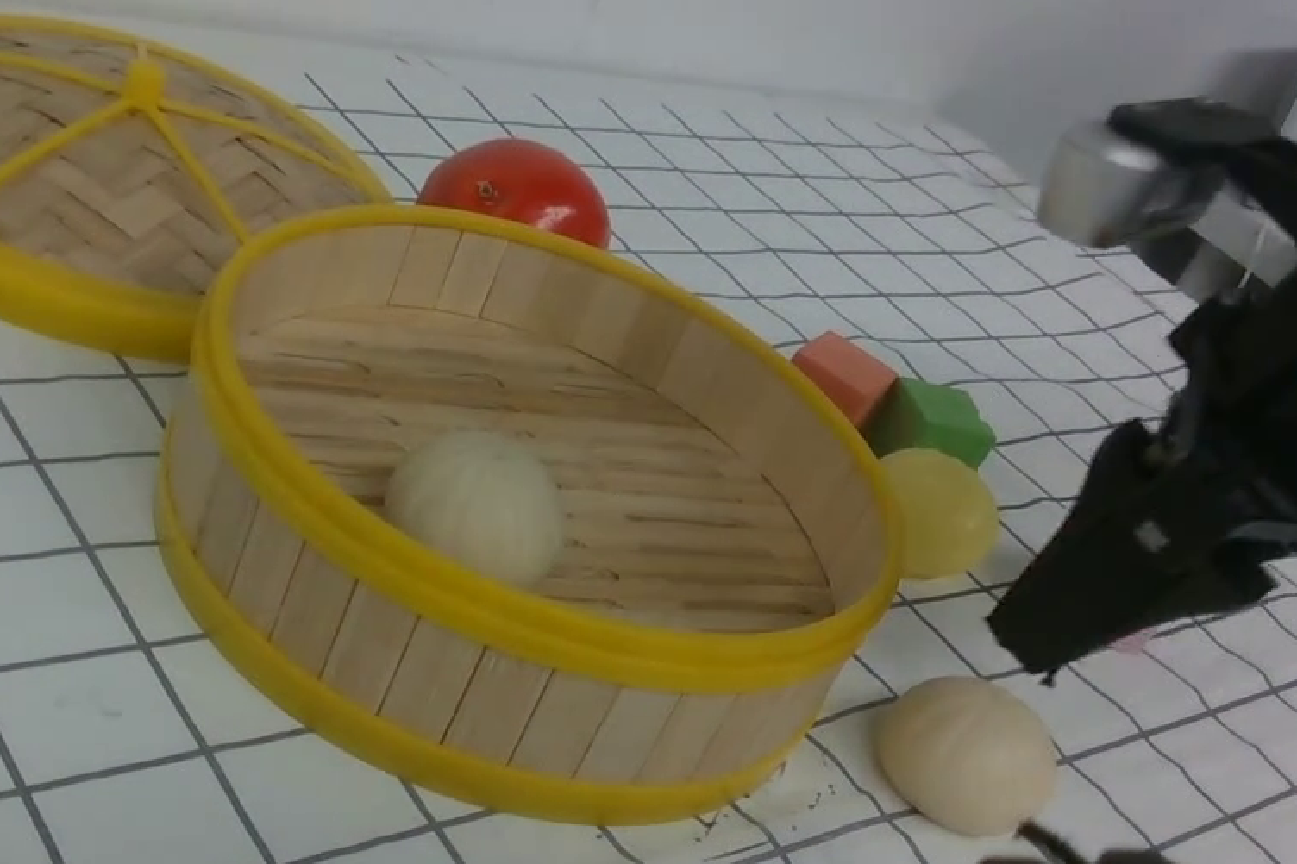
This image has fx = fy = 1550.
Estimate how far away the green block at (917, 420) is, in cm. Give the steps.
True size: about 4.5 cm
Endpoints: (875, 415), (993, 430)
Apparent size = sqrt((993 - 875)^2 + (430 - 415)^2) = 119 px
Depth = focal length * true size / apparent size = 1550 * 4.5 / 119 = 58.6 cm
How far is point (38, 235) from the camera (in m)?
0.507
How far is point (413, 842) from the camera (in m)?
0.394
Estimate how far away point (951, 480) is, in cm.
57.6
